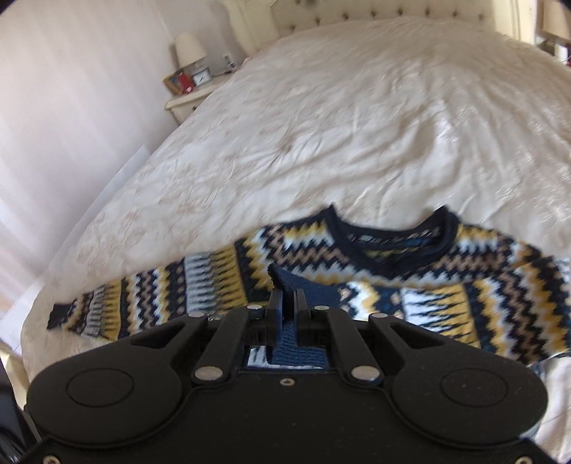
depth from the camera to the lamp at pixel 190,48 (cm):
138.6
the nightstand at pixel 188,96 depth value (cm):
145.7
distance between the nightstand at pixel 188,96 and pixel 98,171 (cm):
74.1
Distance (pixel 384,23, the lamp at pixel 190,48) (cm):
124.3
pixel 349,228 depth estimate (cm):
35.7
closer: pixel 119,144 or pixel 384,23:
pixel 384,23
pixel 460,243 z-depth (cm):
28.1
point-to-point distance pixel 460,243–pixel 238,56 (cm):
185.8
